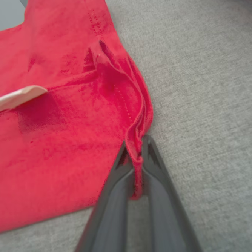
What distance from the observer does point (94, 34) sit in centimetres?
15.4

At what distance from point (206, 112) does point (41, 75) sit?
12.0 centimetres

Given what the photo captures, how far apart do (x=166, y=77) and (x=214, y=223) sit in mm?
85

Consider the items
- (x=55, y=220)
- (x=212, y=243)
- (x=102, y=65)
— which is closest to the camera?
(x=212, y=243)

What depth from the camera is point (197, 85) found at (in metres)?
0.110

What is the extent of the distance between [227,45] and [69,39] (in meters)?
0.121

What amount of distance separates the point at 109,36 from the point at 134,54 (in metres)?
0.029

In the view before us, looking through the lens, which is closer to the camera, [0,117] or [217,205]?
[217,205]

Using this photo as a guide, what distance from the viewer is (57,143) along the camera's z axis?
10.9 cm

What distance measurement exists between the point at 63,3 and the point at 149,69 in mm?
108

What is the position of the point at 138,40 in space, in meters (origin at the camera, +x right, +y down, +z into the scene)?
(0.010, -0.069, 0.149)

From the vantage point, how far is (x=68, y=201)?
93 mm

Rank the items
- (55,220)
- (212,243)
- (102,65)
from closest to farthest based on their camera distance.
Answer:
(212,243) < (55,220) < (102,65)

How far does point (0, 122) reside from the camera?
12.8 centimetres

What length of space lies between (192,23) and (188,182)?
123 millimetres

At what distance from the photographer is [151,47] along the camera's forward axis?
0.140 meters

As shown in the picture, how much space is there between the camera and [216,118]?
0.317 feet

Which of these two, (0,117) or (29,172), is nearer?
(29,172)

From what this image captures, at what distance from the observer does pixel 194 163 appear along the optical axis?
0.290 feet

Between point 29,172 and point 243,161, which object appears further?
point 29,172

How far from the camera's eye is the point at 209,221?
0.076 meters

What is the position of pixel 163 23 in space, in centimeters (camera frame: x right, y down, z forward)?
(3.1, -8.6, 15.3)

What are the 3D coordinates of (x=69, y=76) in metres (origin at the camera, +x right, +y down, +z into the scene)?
(-0.040, -0.036, 0.132)
